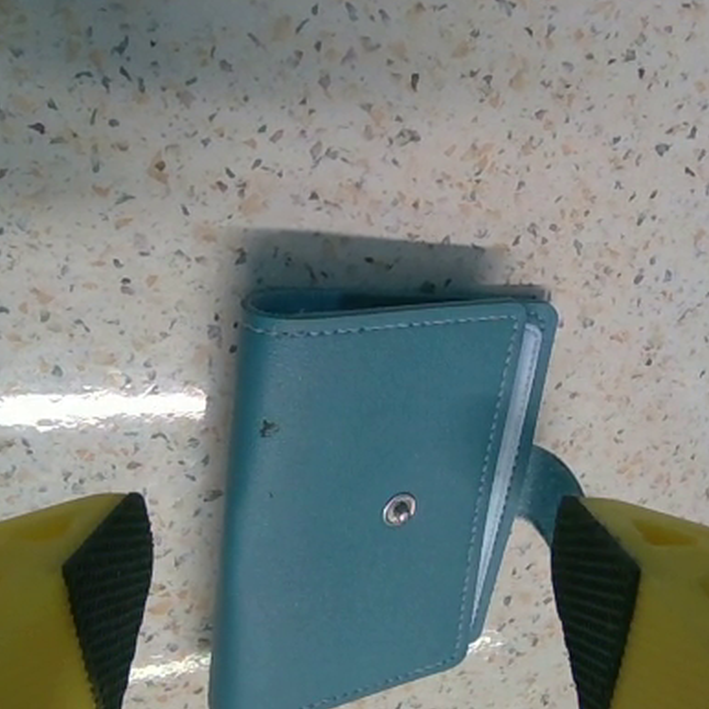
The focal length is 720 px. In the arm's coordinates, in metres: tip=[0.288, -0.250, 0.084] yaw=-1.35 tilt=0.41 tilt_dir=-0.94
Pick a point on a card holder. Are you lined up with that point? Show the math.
Card holder: pixel (379, 491)
Spot straight below the gripper: (252, 363)
Error right in the image ≈ 0.029 m
Error up in the image ≈ -0.037 m
Image right, in the arm's axes = (cos(yaw), sin(yaw)) = (cos(-1.35), sin(-1.35)) = (0.219, -0.976)
Image up, in the arm's axes = (-sin(yaw), cos(yaw)) = (0.976, 0.219)
Move = error right × image right + error up × image up = 0.029 × (0.219, -0.976) + (-0.037) × (0.976, 0.219) = (-0.030, -0.036) m
Goal = tip + move = (0.288, -0.250) + (-0.030, -0.036) = (0.258, -0.286) m
Distance to move = √((-0.030)² + (-0.036)²) = 0.047 m
Lined up (within 0.02 m)? 0.047 ≥ 0.02, so no
